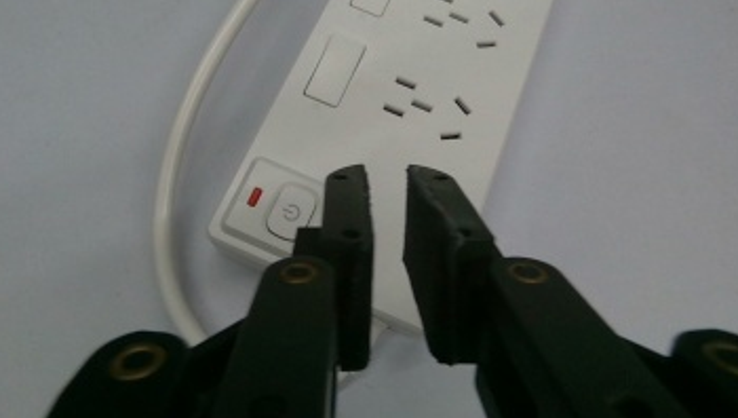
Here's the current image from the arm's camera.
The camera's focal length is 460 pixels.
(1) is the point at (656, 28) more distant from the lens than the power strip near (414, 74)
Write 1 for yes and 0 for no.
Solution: 1
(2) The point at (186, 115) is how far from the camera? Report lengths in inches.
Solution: Its depth is about 6 inches.
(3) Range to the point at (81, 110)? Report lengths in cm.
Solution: I'd say 18 centimetres.
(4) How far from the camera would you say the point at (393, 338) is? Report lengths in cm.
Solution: Its depth is about 17 centimetres.
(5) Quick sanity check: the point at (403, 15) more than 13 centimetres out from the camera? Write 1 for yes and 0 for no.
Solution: 1
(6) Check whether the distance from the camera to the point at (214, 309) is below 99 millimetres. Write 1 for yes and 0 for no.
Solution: 0
